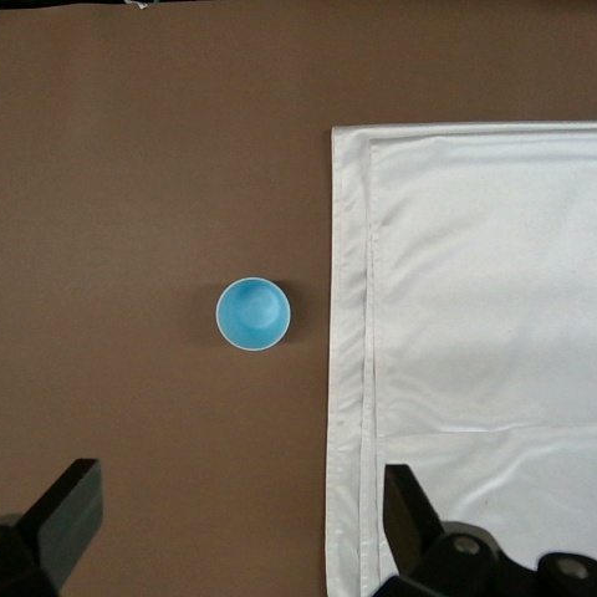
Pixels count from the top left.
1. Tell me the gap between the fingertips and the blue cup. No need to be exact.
17 inches
